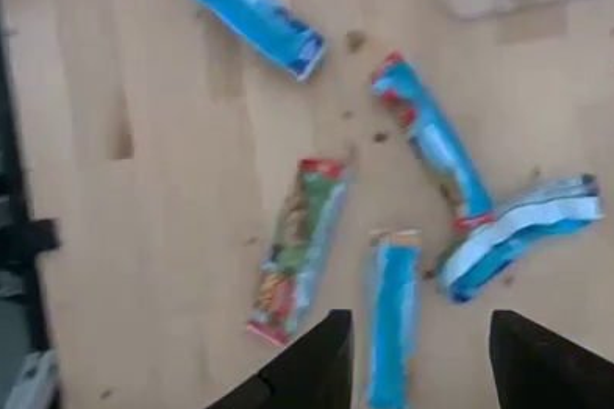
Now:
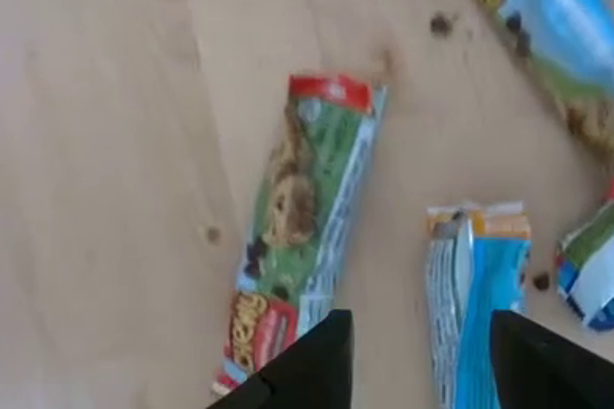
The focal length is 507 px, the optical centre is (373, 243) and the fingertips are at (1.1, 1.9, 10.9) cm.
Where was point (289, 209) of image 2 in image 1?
[296, 227]
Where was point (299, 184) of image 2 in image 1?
[301, 215]
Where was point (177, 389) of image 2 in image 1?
[222, 329]
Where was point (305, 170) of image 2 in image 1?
[304, 208]
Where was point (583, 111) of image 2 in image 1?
[446, 185]
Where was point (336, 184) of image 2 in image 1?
[320, 216]
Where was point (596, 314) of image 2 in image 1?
[451, 290]
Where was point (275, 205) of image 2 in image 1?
[289, 224]
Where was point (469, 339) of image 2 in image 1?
[384, 294]
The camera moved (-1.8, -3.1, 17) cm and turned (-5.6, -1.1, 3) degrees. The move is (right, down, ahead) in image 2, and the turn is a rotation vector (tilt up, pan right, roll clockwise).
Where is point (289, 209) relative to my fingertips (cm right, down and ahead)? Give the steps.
In image 1: (296, 227)
Lens distortion: small
Corrected for the turn = (296, 227) rotated by (5.6, 1.1, -3) degrees = (303, 181)
Parallax in y = 181 - 209 = -28 px
Pixels from centre = 181 - 243 = -62 px
Depth = (focal length × move down - pixels from centre × move ahead) / parallax = (507 × (-3.1) - (-62) × 17) / (-28) = (-1571.7 - (-1054)) / (-28) = -517.7 / (-28) = 18.5 cm
Right of the camera = (x - centre x) × depth / focal length = (289 - 373) × 18.5 / 507 = -3.1 cm
Down from the camera = (y - centre y) × depth / focal length = (209 - 243) × 18.5 / 507 = -1.2 cm
From the fingertips = (right, down, depth) - fingertips = (-3.1, -1.2, 18.5) - (1.1, 1.9, 10.9) = (-4.2, -3.1, 7.6) cm
Would closing now pinch that exact spot? no
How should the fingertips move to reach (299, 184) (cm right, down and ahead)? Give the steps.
In image 1: (301, 215)
Lens distortion: small, but the shift is too small to rely on once the turn is undone
Depth by eye ≈ 18.5 cm
Right of the camera = (x - centre x) × depth / focal length = (299 - 373) × 18.5 / 507 = -2.7 cm
Down from the camera = (y - centre y) × depth / focal length = (184 - 243) × 18.5 / 507 = -2.2 cm
From the fingertips = (right, down, depth) - fingertips = (-2.7, -2.2, 18.5) - (1.1, 1.9, 10.9) = (-3.8, -4.1, 7.6) cm
Would closing now pinch that exact spot? no
